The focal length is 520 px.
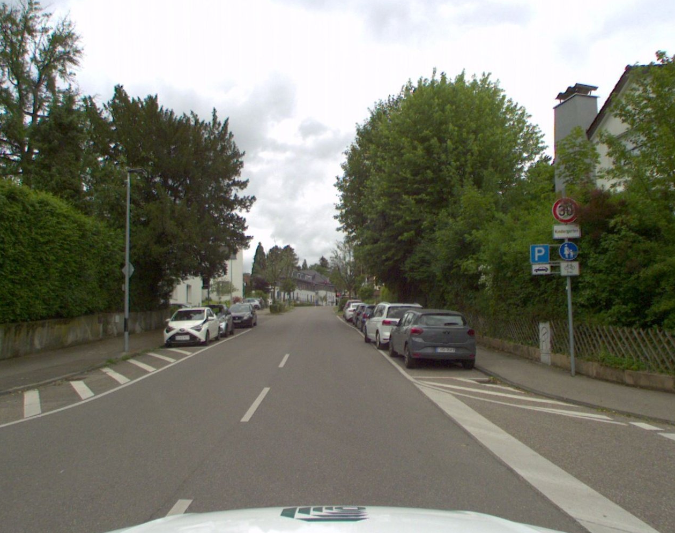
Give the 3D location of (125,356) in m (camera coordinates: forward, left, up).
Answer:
(15.50, 6.55, -2.73)

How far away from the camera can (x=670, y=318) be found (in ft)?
35.4

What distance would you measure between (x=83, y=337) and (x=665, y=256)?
18337 millimetres

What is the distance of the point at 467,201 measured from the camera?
20162mm

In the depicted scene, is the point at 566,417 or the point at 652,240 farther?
the point at 652,240

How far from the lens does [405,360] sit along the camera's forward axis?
584 inches

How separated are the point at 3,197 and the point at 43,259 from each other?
7.32 ft

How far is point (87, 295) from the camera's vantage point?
18.5 m

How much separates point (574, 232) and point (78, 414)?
10883 mm

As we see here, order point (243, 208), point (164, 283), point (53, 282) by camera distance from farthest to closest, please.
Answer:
1. point (243, 208)
2. point (164, 283)
3. point (53, 282)

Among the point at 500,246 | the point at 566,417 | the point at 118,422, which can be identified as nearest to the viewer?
the point at 118,422

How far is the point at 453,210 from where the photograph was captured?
23.0 m

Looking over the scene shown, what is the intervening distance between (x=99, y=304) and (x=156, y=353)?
14.5ft

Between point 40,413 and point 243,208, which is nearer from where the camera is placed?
point 40,413

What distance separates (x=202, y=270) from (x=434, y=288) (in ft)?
38.7

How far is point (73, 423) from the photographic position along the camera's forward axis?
7.15m

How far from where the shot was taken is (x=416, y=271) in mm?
27565

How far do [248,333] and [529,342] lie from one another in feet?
48.1

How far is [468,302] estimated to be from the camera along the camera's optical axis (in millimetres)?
20778

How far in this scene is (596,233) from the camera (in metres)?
12.0

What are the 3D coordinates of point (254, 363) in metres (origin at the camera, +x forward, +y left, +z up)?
(13.84, 2.29, -2.61)

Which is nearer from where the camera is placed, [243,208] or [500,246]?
[500,246]

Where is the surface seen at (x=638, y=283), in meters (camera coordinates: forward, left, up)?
(11.55, -6.48, -0.39)
